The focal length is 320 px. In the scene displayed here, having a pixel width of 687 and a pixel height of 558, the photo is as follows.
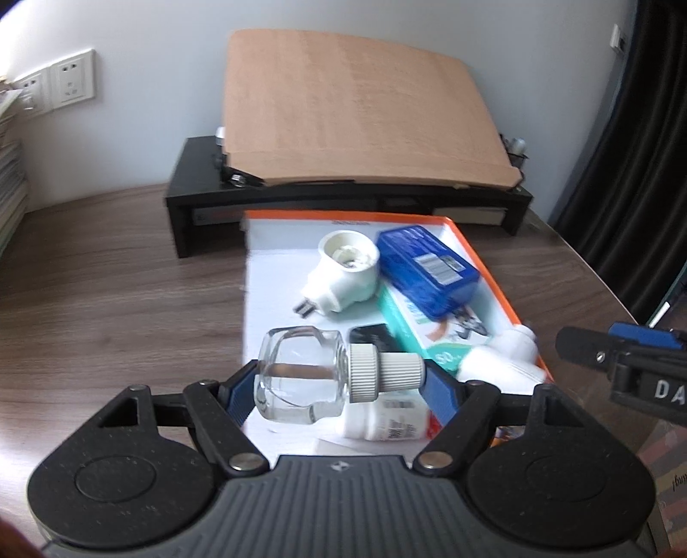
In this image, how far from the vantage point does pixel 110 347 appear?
0.747 feet

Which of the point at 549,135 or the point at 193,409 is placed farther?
the point at 549,135

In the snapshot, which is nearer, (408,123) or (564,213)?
(408,123)

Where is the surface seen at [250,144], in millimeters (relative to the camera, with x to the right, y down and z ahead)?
(-94, -154, 297)

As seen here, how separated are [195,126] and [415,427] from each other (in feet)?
1.606

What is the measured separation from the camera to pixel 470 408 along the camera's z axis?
3.26 inches

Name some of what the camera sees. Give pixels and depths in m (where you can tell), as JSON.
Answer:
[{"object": "tilted cardboard sheet", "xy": [357, 112], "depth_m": 0.341}, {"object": "blue case", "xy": [430, 266], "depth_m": 0.256}, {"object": "clear glass bottle", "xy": [301, 374]}, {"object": "black monitor stand", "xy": [344, 202], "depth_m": 0.361}, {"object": "orange-rimmed white box", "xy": [278, 275], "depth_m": 0.318}, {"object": "white plug adapter", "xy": [339, 275], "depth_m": 0.261}]

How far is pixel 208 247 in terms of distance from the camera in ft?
1.113

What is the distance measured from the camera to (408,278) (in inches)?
10.38

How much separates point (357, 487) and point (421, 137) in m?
0.400

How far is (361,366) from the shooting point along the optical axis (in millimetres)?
129

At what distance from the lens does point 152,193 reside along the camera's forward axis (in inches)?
16.46

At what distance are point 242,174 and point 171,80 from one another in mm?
264

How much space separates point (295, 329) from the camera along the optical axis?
14.1 centimetres

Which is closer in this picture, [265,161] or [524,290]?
[265,161]

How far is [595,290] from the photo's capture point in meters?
0.401

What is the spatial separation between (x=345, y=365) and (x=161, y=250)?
0.298 m

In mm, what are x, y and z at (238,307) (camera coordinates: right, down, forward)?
(-95, 14, 285)
